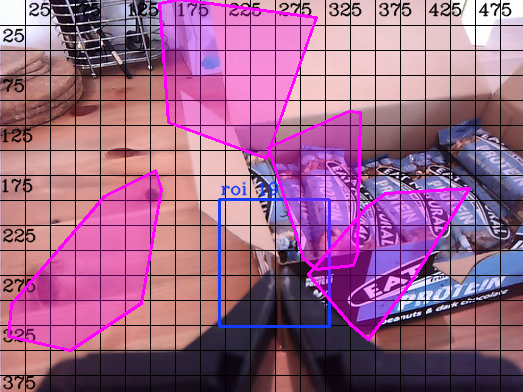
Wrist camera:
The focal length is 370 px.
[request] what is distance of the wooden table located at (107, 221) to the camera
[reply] around 33.7 cm
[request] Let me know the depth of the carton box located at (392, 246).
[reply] around 19.2 cm
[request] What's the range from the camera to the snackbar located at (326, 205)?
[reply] around 25.9 cm
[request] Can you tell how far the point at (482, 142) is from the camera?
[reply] around 31.1 cm
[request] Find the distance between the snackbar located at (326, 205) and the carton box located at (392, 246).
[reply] around 7.4 cm
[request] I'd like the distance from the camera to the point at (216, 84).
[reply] around 55.3 cm
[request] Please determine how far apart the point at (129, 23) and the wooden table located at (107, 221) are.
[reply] around 39.3 cm
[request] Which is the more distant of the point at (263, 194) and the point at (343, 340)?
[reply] the point at (263, 194)
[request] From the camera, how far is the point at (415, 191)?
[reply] around 29.6 cm
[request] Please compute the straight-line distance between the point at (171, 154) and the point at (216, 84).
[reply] around 18.6 cm
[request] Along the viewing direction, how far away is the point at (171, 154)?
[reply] around 41.6 cm
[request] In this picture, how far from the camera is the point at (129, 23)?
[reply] around 58.5 cm
